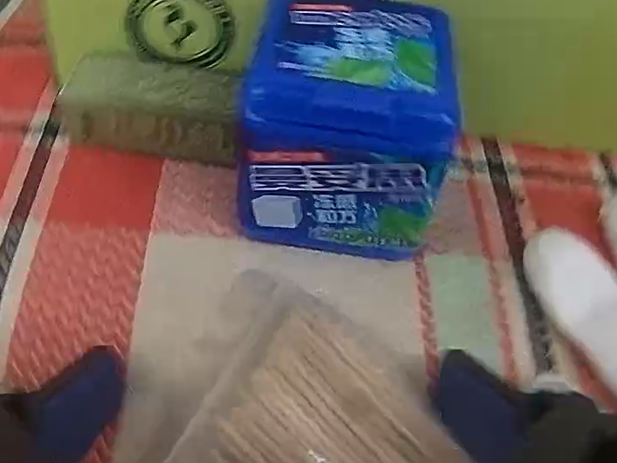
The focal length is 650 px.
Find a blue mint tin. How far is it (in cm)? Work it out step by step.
Position in the image: (346, 120)
Edge pixels: (237, 108), (457, 140)
Size in pixels = √((457 − 237)² + (140 − 108)²) = 222 px
True size ≈ 5.3 cm
Distance = focal length × true size ÷ size in pixels = 650 × 5.3 ÷ 222 = 15.5 cm
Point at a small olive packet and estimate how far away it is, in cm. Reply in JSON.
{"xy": [149, 111], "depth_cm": 18.8}
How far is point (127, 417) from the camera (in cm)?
14.5
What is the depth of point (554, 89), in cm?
20.2
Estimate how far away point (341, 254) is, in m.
0.18
